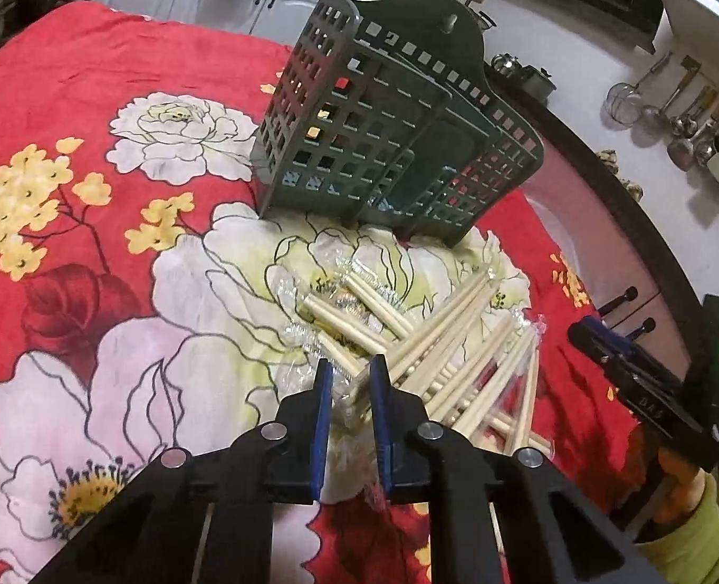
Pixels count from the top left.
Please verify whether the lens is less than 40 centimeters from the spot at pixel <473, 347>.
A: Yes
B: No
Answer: A
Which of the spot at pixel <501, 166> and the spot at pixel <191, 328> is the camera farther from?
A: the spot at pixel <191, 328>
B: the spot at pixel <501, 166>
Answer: B
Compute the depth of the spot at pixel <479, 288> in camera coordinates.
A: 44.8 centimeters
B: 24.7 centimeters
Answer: B
